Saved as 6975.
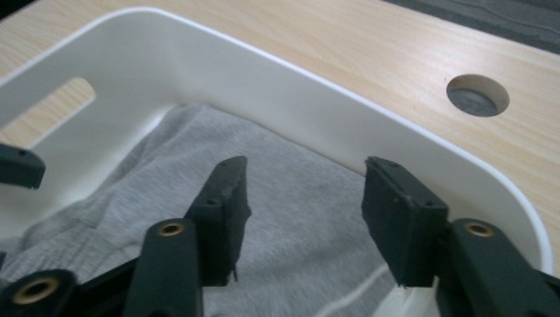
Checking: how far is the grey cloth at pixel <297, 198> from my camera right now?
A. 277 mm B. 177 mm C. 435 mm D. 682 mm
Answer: B
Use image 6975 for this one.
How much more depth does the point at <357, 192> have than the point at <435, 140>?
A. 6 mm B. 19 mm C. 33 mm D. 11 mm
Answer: C
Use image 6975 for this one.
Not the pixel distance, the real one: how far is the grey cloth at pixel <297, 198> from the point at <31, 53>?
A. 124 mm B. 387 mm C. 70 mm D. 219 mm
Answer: B
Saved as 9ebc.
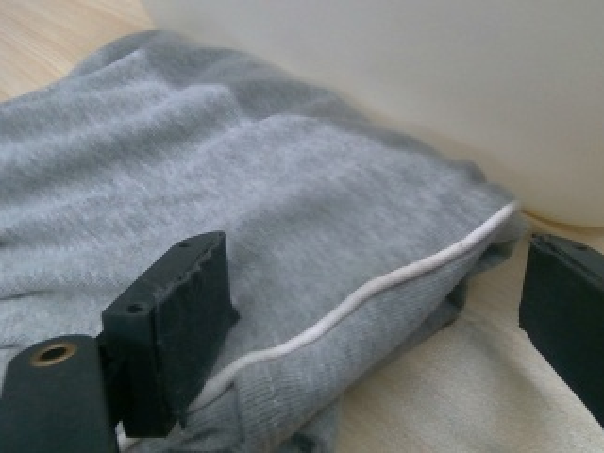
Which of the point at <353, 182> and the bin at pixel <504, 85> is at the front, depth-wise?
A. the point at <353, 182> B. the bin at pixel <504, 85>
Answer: B
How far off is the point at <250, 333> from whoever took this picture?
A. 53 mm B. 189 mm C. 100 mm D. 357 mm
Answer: C
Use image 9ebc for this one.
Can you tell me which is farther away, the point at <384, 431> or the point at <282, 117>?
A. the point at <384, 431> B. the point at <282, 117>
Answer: B
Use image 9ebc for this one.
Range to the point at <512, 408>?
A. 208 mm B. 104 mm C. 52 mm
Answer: B
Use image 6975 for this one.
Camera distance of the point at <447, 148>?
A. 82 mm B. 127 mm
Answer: B
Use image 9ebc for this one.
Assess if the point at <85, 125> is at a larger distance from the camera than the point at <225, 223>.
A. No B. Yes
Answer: B
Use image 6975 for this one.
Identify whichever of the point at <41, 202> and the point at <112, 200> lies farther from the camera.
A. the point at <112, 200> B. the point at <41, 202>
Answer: B
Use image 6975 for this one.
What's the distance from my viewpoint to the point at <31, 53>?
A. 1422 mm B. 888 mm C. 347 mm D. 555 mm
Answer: C
